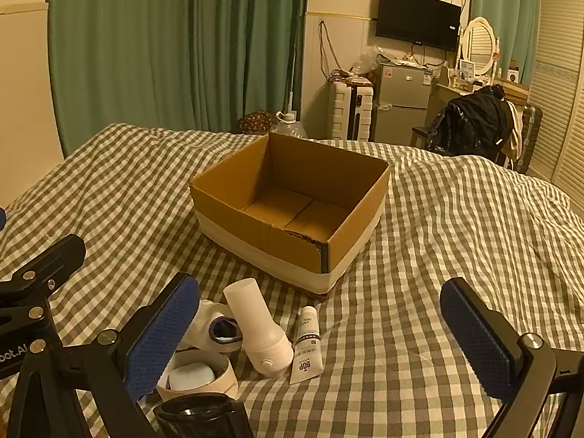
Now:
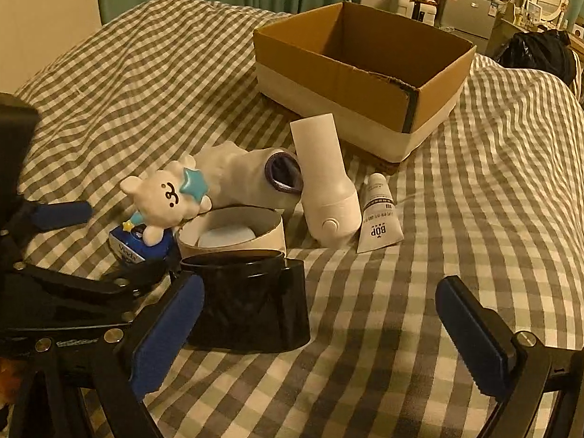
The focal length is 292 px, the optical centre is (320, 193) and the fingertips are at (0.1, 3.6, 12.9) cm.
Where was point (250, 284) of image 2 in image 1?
[208, 423]
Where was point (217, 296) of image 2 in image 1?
[188, 428]
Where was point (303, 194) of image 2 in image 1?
[243, 341]
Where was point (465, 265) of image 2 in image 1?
[366, 392]
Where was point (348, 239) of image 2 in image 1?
[283, 371]
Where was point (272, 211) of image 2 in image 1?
[222, 354]
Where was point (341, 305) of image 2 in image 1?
[277, 427]
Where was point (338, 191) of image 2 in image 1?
[270, 338]
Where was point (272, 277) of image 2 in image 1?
[223, 418]
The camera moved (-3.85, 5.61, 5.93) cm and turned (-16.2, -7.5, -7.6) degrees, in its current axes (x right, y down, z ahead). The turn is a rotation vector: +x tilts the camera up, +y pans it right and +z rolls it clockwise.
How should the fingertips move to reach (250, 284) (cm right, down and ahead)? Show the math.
Match in image 1: (208, 423)
Lens distortion: too large to triangulate
Estimated depth ≈ 12.4 cm
Right of the camera ≈ -3.2 cm
Down from the camera ≈ 4.1 cm
Offset = (right, down, depth) - fingertips = (-3.2, 4.1, 12.4) - (0.1, 3.6, 12.9) = (-3.3, 0.5, -0.5) cm
Between the fingers? maybe
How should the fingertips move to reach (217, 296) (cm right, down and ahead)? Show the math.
Match in image 1: (188, 428)
Lens distortion: too large to triangulate
Estimated depth ≈ 12.4 cm
Right of the camera ≈ -4.8 cm
Down from the camera ≈ 4.8 cm
Offset = (right, down, depth) - fingertips = (-4.8, 4.8, 12.4) - (0.1, 3.6, 12.9) = (-4.9, 1.2, -0.5) cm
Between the fingers? maybe
